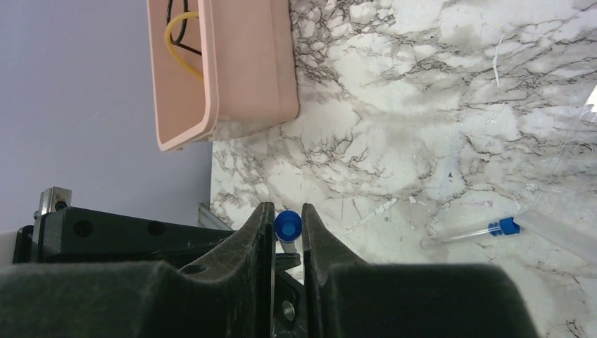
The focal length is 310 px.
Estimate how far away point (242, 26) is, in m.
0.365
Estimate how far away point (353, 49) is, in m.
0.352
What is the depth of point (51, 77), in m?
0.515
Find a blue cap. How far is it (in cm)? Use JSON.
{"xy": [286, 223], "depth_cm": 13.5}
